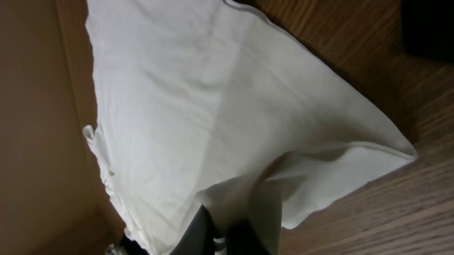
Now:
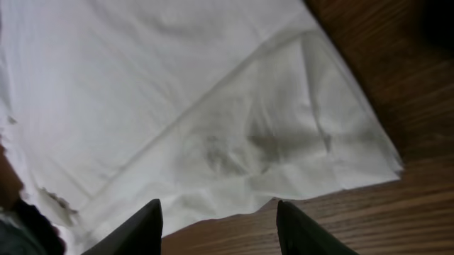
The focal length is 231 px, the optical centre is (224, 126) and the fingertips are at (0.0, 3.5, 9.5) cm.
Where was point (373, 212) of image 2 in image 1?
[428, 214]
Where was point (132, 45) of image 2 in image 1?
[185, 103]
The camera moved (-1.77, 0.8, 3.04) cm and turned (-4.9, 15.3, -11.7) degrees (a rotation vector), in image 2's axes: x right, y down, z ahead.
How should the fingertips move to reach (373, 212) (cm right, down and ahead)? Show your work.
In image 1: (428, 214)
Lens distortion: small
Corrected for the turn = (428, 214) rotated by (4.9, -15.3, 11.7) degrees = (319, 207)
Shift in x = 319 - 373 = -54 px
Pixels from centre = 319 - 224 = 95 px
Depth = (focal length * move right - pixels from centre * move ahead) / shift = (231 * (-1.77) - 95 * 3.04) / (-54) = (-408.87 - 288.8) / (-54) = -697.67 / (-54) = 12.9 cm
Right of the camera = (x - centre x) * depth / focal length = (373 - 224) * 12.9 / 231 = 8.3 cm
Down from the camera = (y - centre y) * depth / focal length = (212 - 126) * 12.9 / 231 = 4.8 cm
Offset = (right, down, depth) - fingertips = (8.3, 4.8, 12.9) - (0.0, 3.5, 9.5) = (8.3, 1.3, 3.4) cm
Would the fingertips close on that exact spot? no
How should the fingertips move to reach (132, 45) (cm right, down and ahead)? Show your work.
In image 1: (185, 103)
Lens distortion: small
Corrected for the turn = (185, 103) rotated by (4.9, -15.3, 11.7) degrees = (125, 65)
Shift in y = 65 - 45 = 20 px
Pixels from centre = 65 - 126 = -61 px
Depth = (focal length * move down - pixels from centre * move ahead) / shift = (231 * 0.8 - (-61) * 3.04) / 20 = (184.8 - (-185.44)) / 20 = 370.24 / 20 = 18.5 cm
Right of the camera ≈ -7.5 cm
Down from the camera ≈ -6.6 cm
Offset = (right, down, depth) - fingertips = (-7.5, -6.6, 18.5) - (0.0, 3.5, 9.5) = (-7.5, -10.1, 9.0) cm
Would the fingertips close on that exact spot? no
